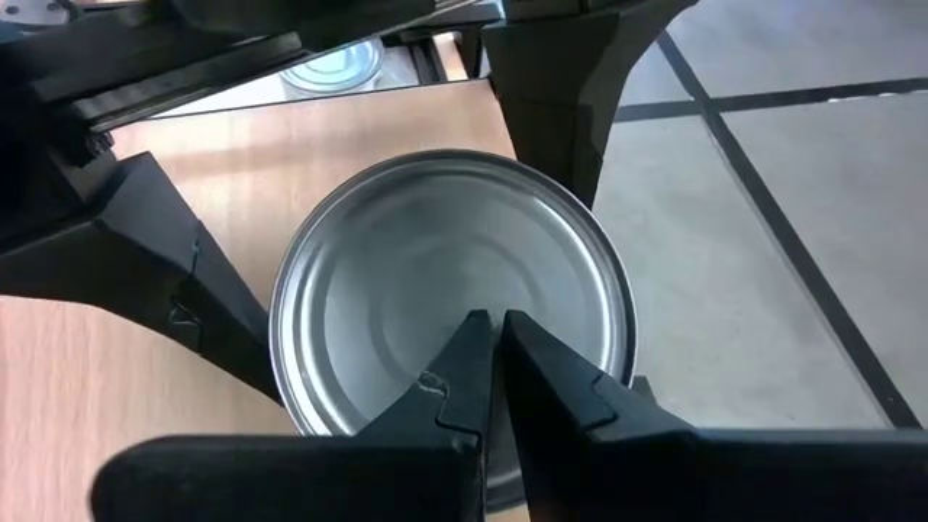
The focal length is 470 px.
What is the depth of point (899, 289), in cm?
130.3
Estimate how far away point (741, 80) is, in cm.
170.9
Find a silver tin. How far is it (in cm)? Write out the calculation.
Pixel: (450, 234)
Opposite edges: (270, 313), (615, 252)
Size in pixels = sqrt((615 - 270)^2 + (313 - 252)^2) = 350 px
Real size ≈ 8.5 cm
Distance from the camera = focal length * real size / size in pixels = 470 * 8.5 / 350 = 11.4 cm
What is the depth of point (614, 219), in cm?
135.9
